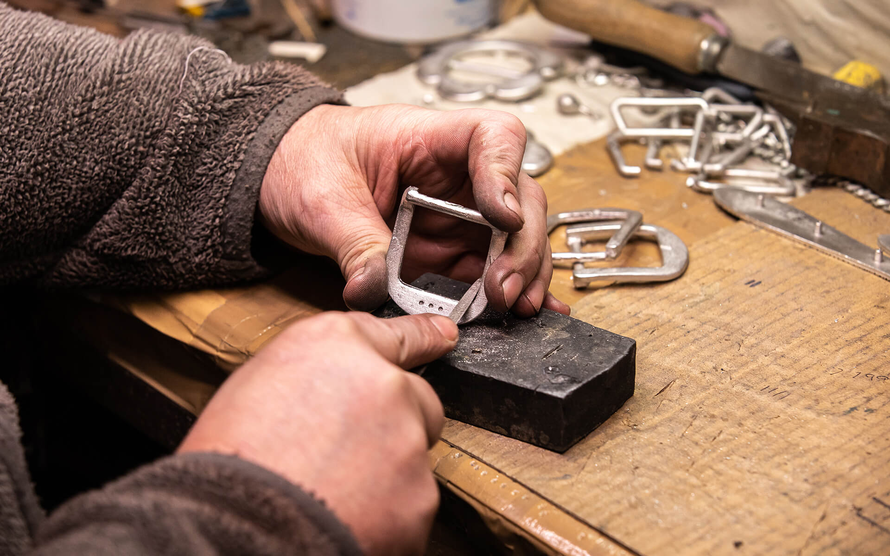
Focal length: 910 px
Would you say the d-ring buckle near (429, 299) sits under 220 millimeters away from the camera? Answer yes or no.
no
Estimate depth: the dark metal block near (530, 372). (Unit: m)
About 0.310 meters from the camera.
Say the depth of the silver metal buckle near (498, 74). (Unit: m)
Estimated at 0.591 meters.
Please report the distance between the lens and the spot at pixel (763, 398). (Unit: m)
Roughly 0.321 meters.
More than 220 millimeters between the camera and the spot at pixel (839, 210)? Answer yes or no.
yes
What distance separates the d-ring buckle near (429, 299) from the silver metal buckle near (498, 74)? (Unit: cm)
It's about 29.2 centimeters.
